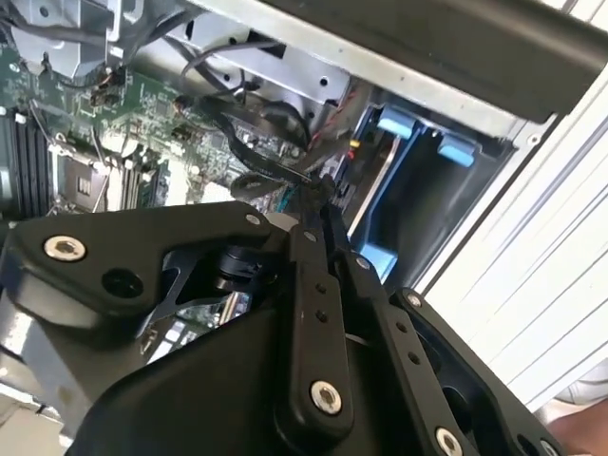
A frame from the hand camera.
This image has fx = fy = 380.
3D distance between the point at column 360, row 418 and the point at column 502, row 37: 14.5 cm
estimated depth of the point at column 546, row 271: 37.0 cm
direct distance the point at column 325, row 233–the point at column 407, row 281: 10.9 cm
